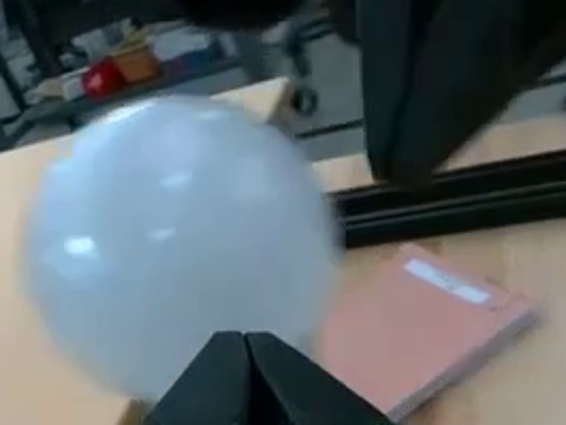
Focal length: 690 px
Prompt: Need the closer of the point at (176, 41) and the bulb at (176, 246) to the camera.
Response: The bulb at (176, 246) is closest.

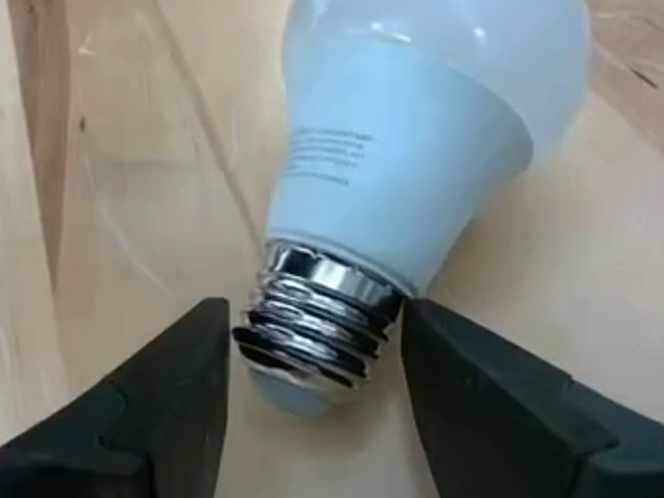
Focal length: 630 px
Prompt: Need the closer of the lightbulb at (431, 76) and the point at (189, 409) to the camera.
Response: The point at (189, 409) is closest.

